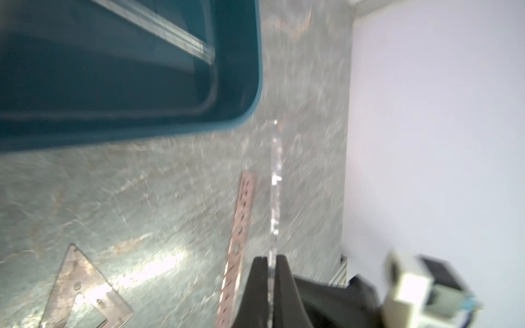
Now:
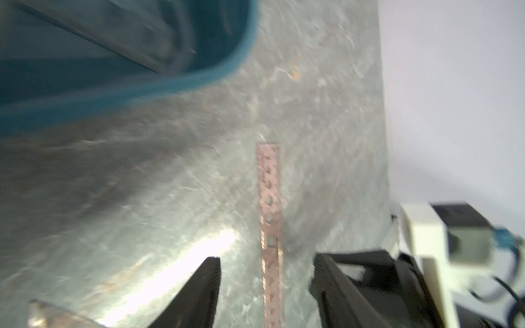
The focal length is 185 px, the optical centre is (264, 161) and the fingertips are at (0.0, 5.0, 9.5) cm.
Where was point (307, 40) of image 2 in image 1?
[291, 106]
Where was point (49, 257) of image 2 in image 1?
[91, 216]
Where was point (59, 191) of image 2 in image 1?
[110, 174]
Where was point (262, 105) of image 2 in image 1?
[251, 145]
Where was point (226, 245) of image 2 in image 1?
[203, 242]
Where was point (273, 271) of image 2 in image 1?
[232, 274]
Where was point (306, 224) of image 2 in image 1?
[266, 242]
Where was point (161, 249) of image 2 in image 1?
[158, 231]
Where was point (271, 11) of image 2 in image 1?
[270, 84]
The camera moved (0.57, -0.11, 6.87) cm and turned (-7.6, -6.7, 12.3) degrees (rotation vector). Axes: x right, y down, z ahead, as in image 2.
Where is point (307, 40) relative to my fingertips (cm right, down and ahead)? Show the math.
Match in image 1: (291, 106)
Lens distortion: small, but non-square pixels can throw off triangulation
Estimated depth ≈ 23.3 cm
Right of the camera ≈ 5.4 cm
Down from the camera ≈ -14.4 cm
Offset = (right, down, depth) − fingertips = (5.4, -14.4, 23.3) − (0.0, 5.0, 9.5) = (5.4, -19.4, 13.8) cm
Would closing now pinch that exact spot? no
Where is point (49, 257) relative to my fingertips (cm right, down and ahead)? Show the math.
Match in image 1: (91, 216)
Lens distortion: small
Without the rotation = (91, 216) rotated by (7.6, 6.7, -12.3) degrees = (144, 215)
Shift in x = 144 − 49 = 95 px
Pixels from centre = 144 − 264 = -120 px
Depth = (focal length × move right − pixels from centre × move ahead) / shift = (185 × 0.57 − (-120) × 6.87) / 95 = (105.45 − (-824.4)) / 95 = 929.85 / 95 = 9.8 cm
Right of the camera ≈ -11.5 cm
Down from the camera ≈ 4.8 cm
Offset = (right, down, depth) − fingertips = (-11.5, 4.8, 9.8) − (0.0, 5.0, 9.5) = (-11.5, -0.2, 0.3) cm
Would closing now pinch that exact spot? no
